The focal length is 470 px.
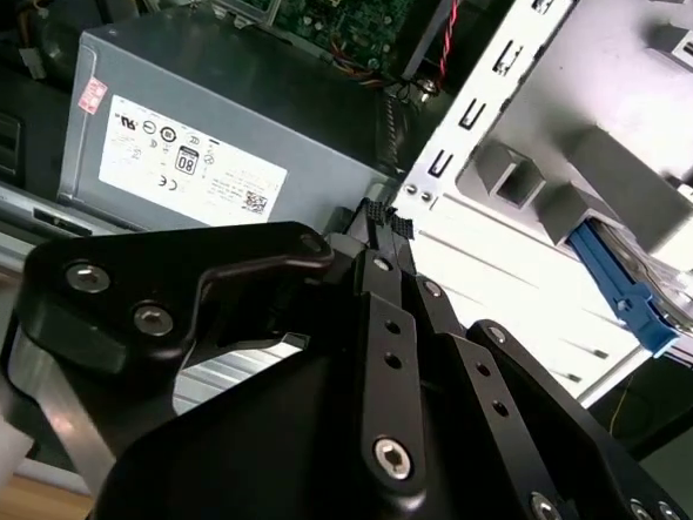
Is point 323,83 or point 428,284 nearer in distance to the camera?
point 428,284

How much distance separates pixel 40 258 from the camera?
0.072 m

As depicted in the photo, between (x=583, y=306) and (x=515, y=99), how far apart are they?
0.714ft

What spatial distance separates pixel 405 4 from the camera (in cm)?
28.7

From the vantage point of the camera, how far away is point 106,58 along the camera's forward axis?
18.2cm

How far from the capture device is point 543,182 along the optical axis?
31.9cm

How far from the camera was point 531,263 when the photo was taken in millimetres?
411

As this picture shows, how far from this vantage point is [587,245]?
0.323 meters

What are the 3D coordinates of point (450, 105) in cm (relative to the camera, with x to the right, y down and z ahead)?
(3.9, -5.8, 17.2)

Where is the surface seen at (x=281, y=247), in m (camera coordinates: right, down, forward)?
(-0.015, -0.003, 0.105)

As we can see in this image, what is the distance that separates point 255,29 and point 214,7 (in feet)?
0.087

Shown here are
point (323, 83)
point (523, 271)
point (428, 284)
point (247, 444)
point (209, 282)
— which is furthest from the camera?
point (523, 271)

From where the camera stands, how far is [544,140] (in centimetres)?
34.3

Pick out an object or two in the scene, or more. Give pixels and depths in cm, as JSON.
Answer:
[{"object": "disk", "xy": [620, 289], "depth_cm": 28.0}]

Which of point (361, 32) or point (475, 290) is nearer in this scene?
point (361, 32)

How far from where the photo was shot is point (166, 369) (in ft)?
0.230

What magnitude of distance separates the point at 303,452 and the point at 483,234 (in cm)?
35.5

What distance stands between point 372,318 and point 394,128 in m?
0.187
